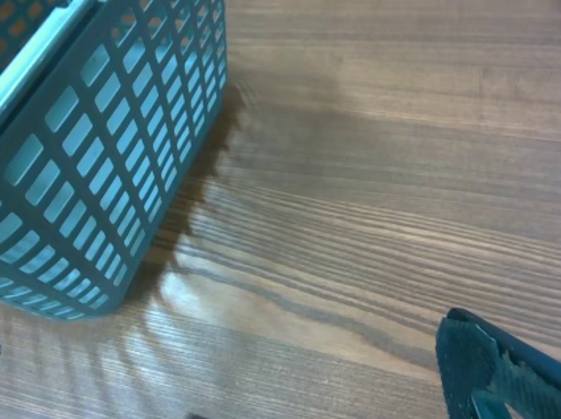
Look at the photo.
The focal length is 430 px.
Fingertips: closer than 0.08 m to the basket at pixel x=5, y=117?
no
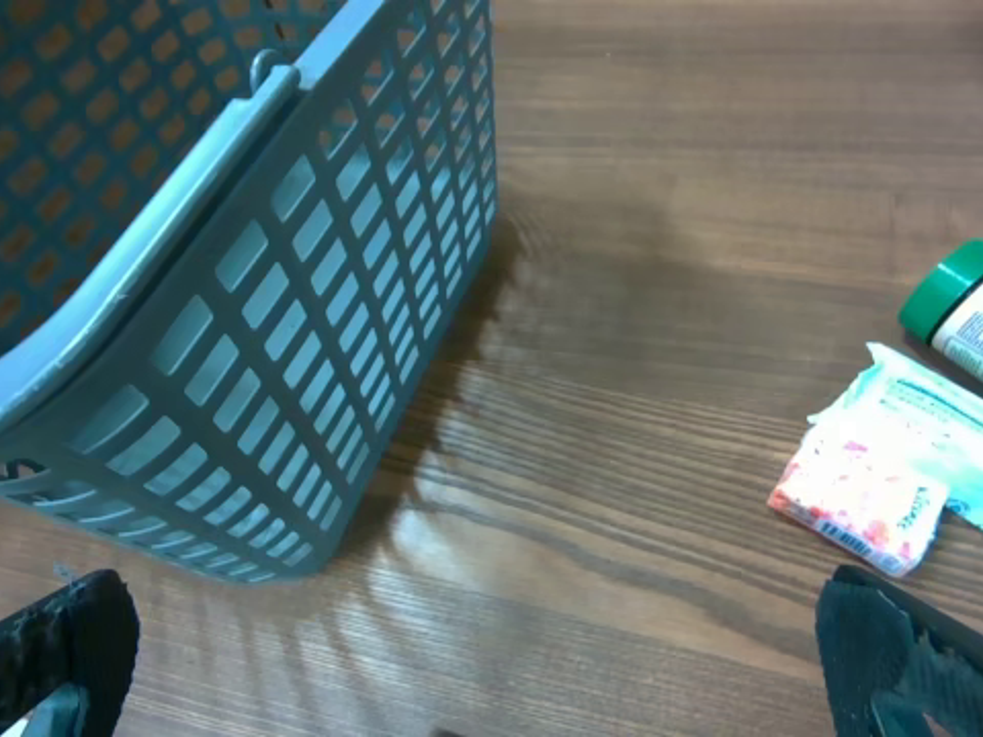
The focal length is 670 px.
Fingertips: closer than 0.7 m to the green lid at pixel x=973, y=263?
yes
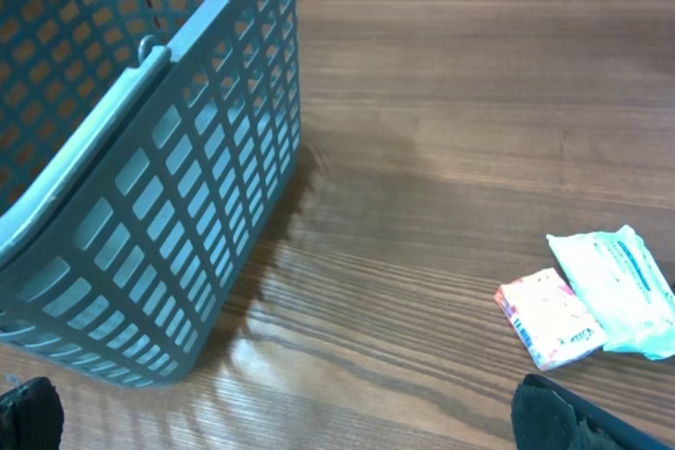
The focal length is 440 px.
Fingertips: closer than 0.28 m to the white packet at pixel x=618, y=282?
no
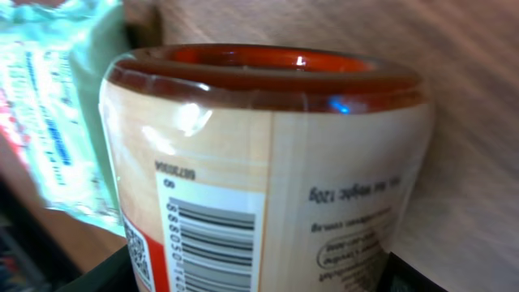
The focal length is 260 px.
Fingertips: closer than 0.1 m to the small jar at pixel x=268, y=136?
yes
